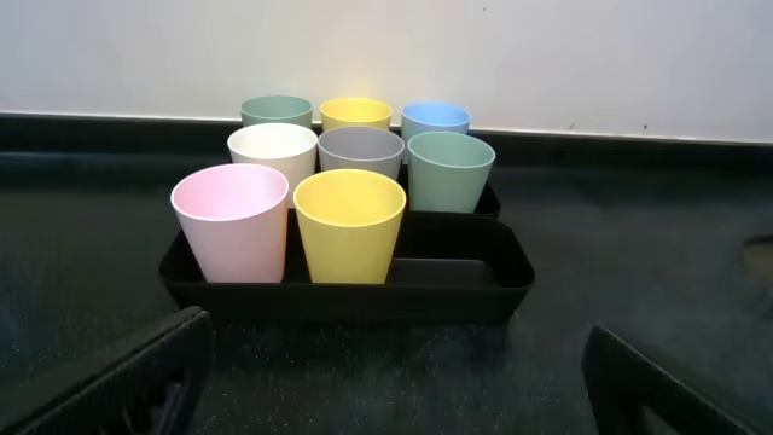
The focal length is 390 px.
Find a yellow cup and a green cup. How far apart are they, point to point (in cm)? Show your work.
Yellow cup: at (350, 199), depth: about 29.5 cm
Green cup: at (436, 183), depth: about 33.9 cm
Difference in the image plane: about 7.3 cm
Depth difference = 33.9 - 29.5 = 4.4 cm
Straight-line distance = sqrt(difference in the image plane^2 + depth difference^2) = sqrt(7.3^2 + 4.4^2) = 8.5 cm
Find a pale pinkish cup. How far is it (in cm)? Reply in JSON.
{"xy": [230, 198], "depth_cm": 29.2}
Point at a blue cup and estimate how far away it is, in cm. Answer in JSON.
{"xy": [425, 112], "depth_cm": 44.1}
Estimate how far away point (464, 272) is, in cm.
34.3
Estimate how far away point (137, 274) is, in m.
0.32
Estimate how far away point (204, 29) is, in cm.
43.2
